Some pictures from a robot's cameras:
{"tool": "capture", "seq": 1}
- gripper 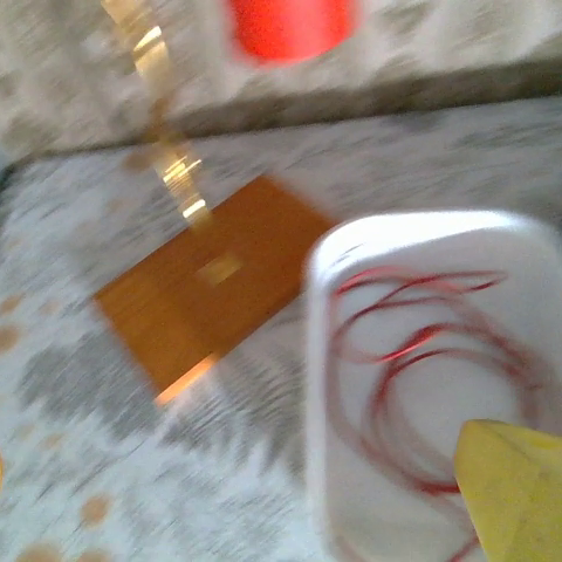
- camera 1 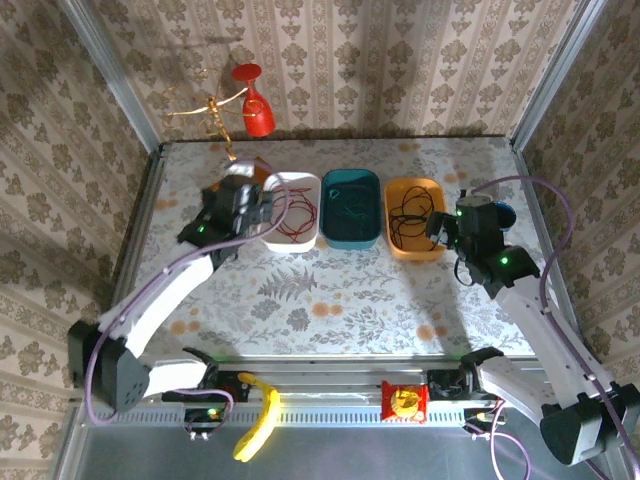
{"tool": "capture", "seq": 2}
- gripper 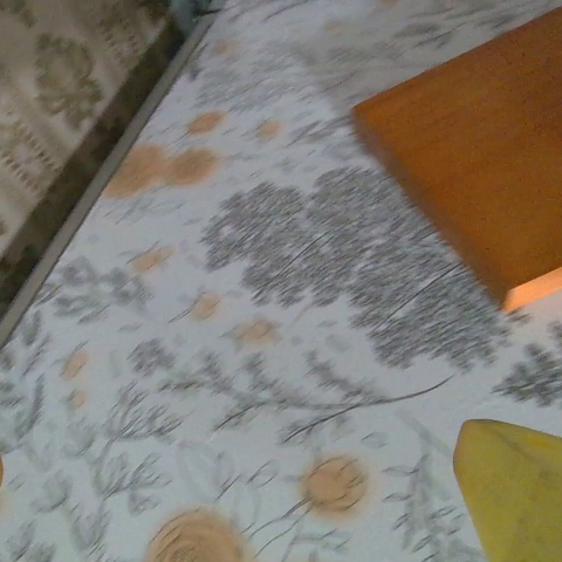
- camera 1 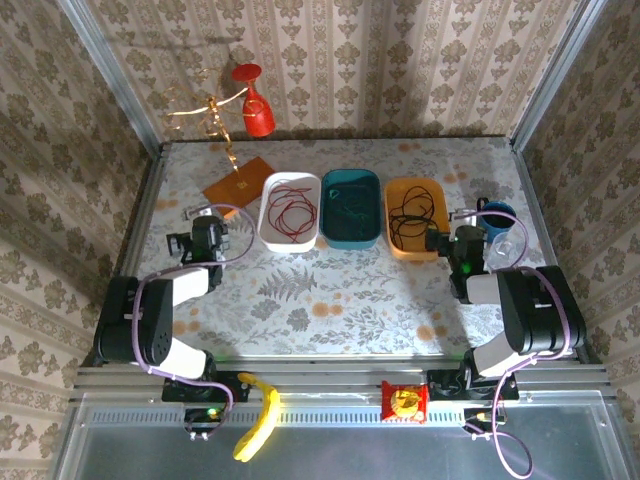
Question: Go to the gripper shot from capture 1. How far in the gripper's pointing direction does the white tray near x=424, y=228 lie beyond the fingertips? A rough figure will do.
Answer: 24cm.

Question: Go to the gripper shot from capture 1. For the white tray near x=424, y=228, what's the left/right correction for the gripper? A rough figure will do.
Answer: 15cm right.

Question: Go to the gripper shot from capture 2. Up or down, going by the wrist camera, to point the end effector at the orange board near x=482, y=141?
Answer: Up.

